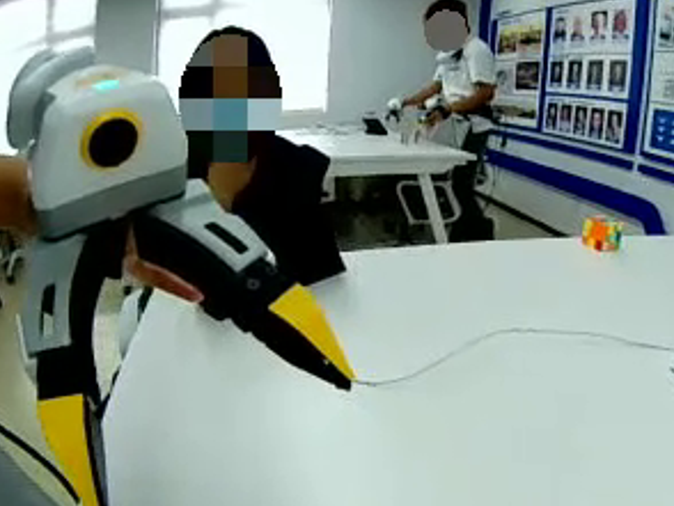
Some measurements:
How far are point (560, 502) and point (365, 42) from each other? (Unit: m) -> 4.731 metres
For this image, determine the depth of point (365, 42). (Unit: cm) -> 444.3 centimetres
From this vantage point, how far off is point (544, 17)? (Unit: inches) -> 130.8 inches
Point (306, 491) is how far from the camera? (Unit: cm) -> 31.8 centimetres
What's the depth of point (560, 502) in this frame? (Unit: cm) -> 27.7 centimetres
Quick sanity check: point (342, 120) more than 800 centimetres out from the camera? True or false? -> false
